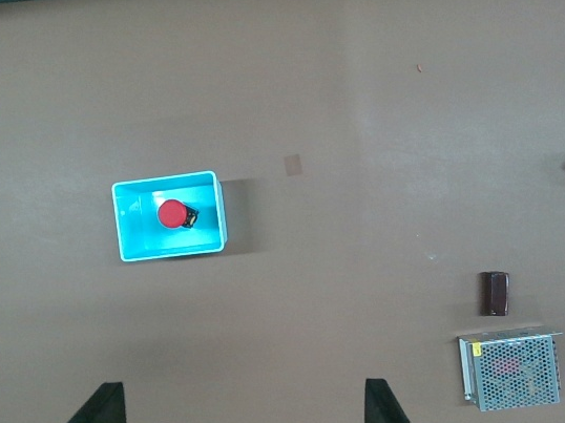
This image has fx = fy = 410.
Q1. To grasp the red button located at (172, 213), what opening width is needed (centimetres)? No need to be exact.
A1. About 4 cm, judging by the image.

